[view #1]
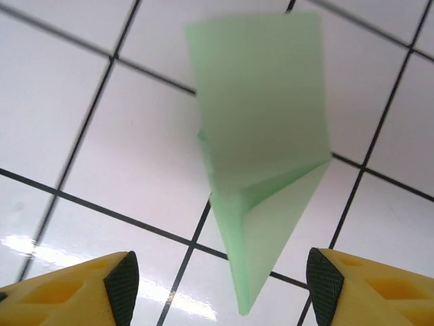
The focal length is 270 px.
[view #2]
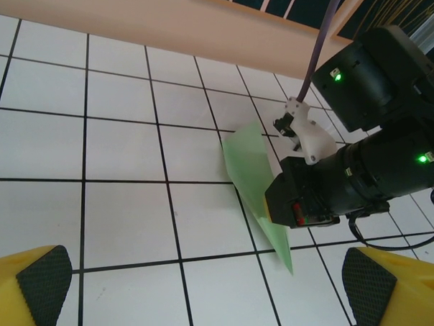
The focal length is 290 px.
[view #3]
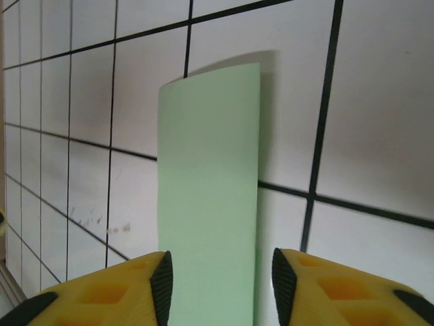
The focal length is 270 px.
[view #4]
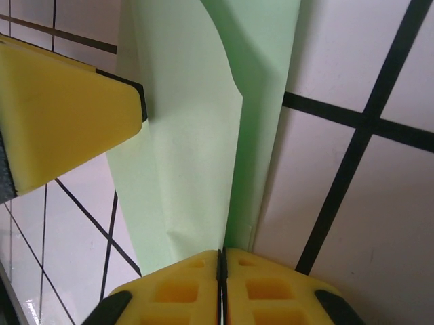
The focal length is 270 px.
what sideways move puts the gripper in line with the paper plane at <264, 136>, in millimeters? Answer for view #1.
right by 33 mm
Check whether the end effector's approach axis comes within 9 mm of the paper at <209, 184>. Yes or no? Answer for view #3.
no
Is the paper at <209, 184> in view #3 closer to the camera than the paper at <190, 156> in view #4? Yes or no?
no
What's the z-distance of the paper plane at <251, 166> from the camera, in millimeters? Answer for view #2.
430 mm
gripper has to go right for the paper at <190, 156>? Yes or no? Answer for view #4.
no
